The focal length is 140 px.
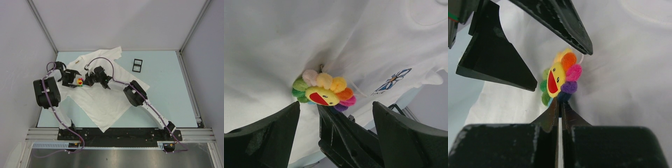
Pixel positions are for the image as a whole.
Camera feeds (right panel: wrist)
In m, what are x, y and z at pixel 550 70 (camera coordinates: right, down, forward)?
(-0.012, -0.016, 0.153)

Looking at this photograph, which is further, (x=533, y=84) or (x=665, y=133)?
(x=533, y=84)

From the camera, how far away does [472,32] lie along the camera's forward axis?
5.59 inches

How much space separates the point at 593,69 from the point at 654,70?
5.9cm

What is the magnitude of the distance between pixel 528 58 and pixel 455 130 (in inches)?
6.24

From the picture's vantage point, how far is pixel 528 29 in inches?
8.78

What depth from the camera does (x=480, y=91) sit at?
0.217 meters

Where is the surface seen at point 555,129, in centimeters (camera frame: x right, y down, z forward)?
(-0.3, 2.2, 6.7)

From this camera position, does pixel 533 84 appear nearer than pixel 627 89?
No

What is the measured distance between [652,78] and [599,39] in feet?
0.243

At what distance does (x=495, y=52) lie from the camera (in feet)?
0.465

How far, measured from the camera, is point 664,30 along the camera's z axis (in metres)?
0.141

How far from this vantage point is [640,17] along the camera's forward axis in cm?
15.6

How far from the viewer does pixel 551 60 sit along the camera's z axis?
183 millimetres

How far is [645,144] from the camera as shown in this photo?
0.103 ft

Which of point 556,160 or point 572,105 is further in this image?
point 572,105

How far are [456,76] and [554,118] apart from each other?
262 millimetres

